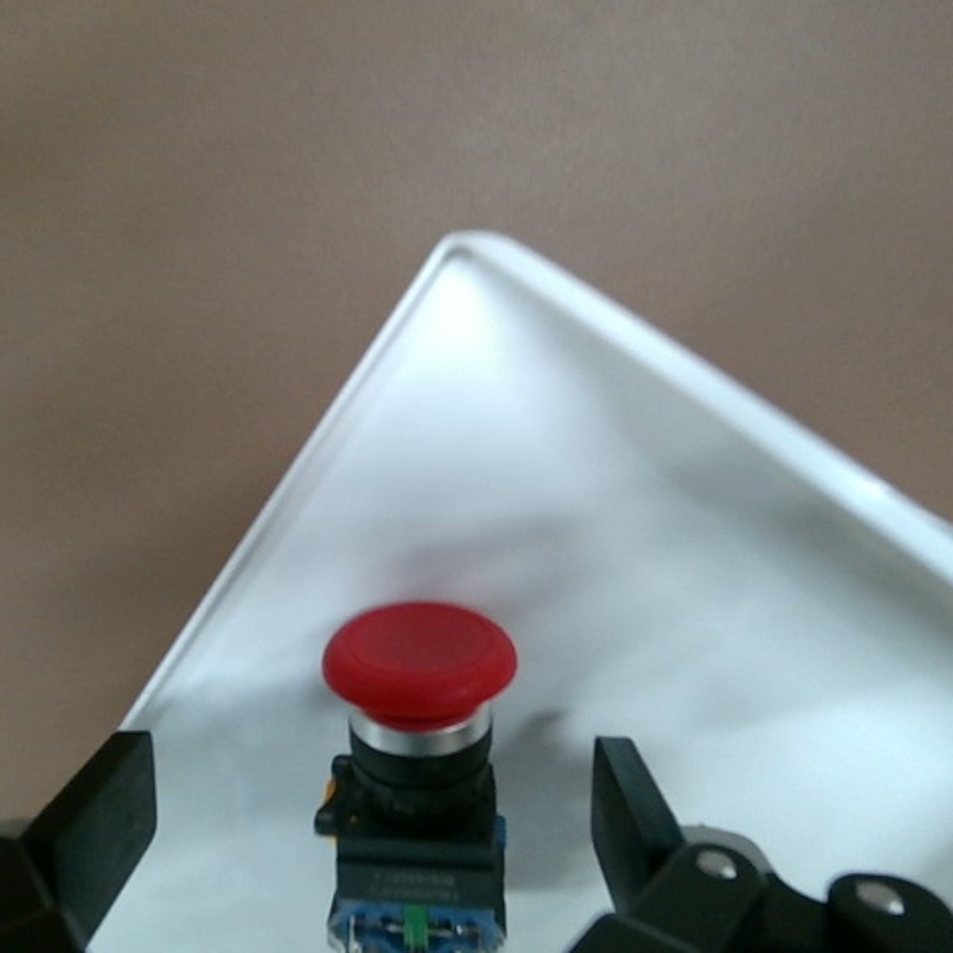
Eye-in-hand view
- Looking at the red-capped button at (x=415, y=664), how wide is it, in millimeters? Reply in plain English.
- The true width of the red-capped button at (x=415, y=664) is 39 millimeters.
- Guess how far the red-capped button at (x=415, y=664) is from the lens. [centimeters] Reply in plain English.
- From where the picture was taken, the red-capped button at (x=415, y=664) is about 15.3 centimeters away.
